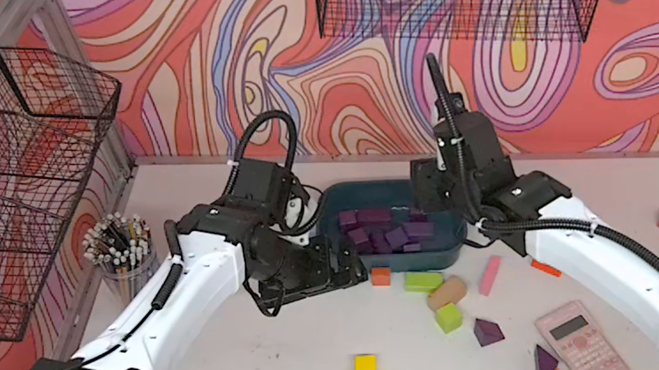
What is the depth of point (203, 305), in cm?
56.3
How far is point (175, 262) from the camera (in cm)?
55.5
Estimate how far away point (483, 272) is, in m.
1.049
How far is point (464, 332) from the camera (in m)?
0.997
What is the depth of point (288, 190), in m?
0.745
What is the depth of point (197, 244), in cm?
59.8
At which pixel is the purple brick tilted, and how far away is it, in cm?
(382, 242), 107.3 cm
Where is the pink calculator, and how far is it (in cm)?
(571, 329), 97.7 cm
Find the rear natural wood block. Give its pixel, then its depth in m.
(453, 290), 1.024 m
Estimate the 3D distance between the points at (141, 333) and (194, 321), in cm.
5.7
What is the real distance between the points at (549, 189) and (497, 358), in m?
0.382
